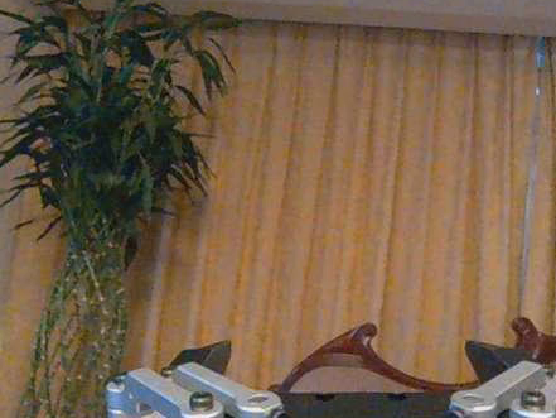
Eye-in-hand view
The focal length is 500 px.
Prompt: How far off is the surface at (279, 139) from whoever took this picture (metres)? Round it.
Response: Roughly 2.5 meters

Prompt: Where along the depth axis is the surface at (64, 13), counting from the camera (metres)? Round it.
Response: Roughly 2.6 meters

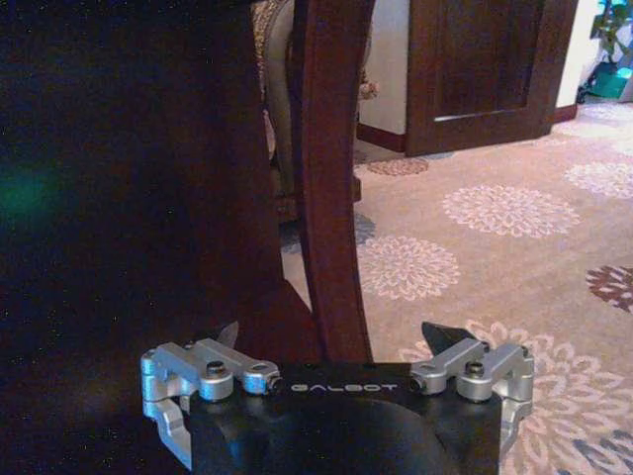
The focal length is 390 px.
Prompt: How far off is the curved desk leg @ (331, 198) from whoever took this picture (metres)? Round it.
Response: Roughly 0.5 meters

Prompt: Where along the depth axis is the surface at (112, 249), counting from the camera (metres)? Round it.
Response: Roughly 0.6 meters

